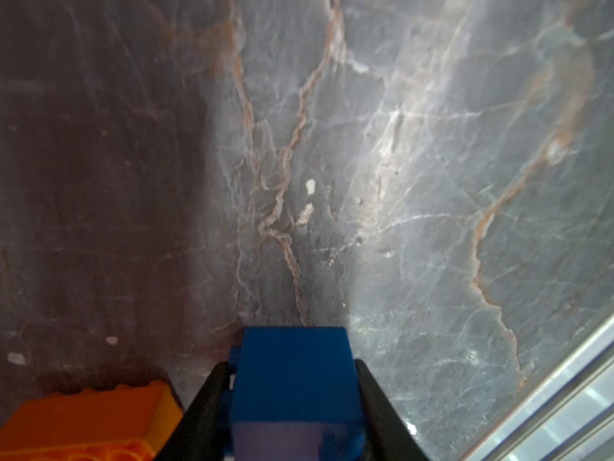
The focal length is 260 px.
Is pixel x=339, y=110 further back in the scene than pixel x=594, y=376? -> no
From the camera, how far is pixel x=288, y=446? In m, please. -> around 0.075 m
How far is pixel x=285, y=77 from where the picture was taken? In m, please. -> around 0.064 m
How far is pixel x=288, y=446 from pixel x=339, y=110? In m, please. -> around 0.089 m
